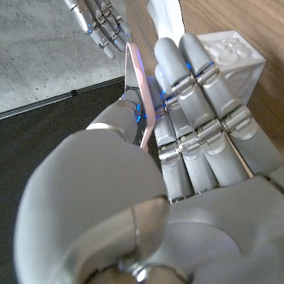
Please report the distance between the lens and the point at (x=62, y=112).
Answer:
86.2 centimetres
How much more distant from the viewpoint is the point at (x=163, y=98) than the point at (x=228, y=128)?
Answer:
2.5 centimetres
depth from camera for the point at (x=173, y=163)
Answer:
10.6 centimetres
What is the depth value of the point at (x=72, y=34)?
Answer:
81.1 centimetres
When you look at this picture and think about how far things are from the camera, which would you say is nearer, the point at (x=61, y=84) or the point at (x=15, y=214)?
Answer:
The point at (x=15, y=214)
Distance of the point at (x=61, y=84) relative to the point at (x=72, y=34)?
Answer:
23.5 centimetres
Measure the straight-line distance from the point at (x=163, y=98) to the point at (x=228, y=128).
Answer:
4.6 centimetres
